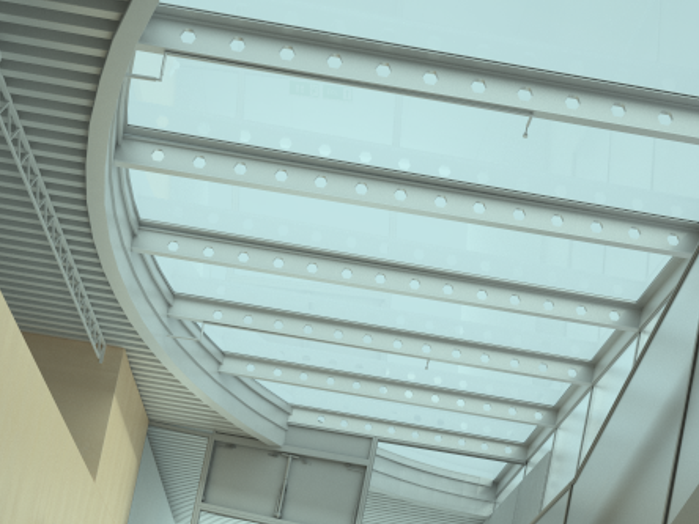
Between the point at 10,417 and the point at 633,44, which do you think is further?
the point at 10,417

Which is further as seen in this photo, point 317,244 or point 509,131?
point 317,244

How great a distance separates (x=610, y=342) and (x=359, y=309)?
244cm

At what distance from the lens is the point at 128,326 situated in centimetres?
1351

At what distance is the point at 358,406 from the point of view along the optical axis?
16.8 m

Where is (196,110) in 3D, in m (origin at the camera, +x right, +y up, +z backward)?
(-1.07, 0.98, -10.31)

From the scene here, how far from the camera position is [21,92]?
30.5 ft

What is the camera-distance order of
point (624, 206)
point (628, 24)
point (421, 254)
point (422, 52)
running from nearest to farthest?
point (628, 24), point (422, 52), point (624, 206), point (421, 254)

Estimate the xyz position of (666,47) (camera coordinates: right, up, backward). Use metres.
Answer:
(1.87, 1.19, -8.73)

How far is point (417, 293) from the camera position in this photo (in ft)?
40.4

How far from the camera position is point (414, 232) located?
1170cm

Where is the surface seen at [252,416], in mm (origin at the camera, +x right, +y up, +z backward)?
(-1162, -1755, -16349)

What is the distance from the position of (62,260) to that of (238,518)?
5872mm

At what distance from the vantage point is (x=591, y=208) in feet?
35.4

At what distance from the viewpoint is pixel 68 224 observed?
37.0ft

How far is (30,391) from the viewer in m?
10.2

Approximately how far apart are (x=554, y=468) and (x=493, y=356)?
1.78 meters

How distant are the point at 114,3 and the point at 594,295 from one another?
558 cm

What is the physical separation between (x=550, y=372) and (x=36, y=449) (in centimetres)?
557

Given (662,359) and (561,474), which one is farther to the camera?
(561,474)

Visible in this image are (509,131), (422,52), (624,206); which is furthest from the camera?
(624,206)

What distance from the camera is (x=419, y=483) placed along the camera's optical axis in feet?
55.5

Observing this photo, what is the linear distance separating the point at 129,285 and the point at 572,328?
4124mm
